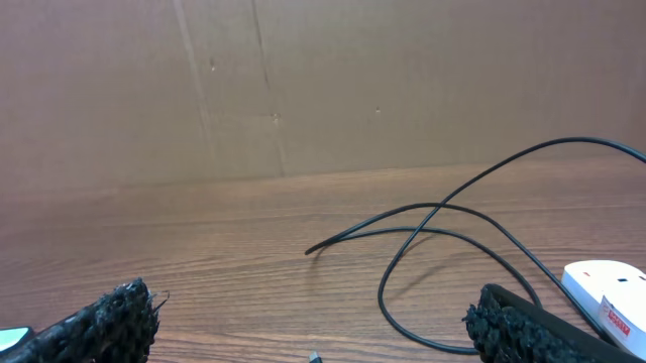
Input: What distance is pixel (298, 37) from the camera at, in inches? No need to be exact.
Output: 22 inches
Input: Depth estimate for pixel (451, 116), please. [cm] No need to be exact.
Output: 57 centimeters
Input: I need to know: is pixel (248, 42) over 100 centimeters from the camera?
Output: no
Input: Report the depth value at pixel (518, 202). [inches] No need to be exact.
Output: 18 inches
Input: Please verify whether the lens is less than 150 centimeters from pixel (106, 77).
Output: yes
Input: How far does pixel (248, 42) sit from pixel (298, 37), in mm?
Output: 89 millimeters
